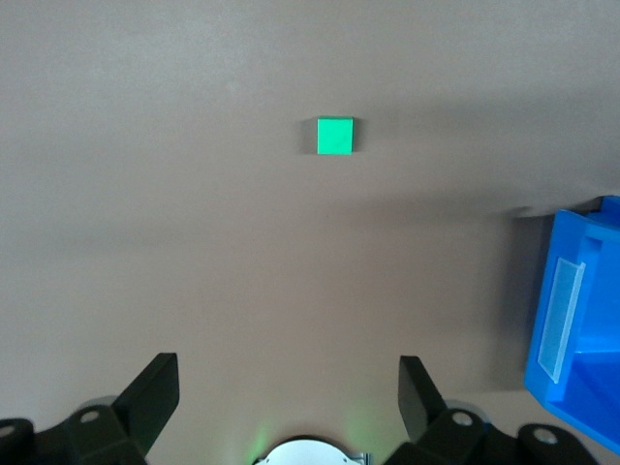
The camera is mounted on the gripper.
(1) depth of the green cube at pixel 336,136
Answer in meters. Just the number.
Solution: 0.378
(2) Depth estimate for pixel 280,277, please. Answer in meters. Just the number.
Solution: 0.484
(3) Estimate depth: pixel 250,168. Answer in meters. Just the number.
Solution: 0.430
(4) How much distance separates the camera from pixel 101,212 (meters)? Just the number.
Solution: 0.461
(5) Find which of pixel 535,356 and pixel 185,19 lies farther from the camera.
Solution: pixel 535,356
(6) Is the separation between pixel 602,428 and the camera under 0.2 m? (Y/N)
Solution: N
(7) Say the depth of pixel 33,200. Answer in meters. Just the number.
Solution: 0.460
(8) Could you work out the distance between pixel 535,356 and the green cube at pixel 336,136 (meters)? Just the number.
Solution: 0.367
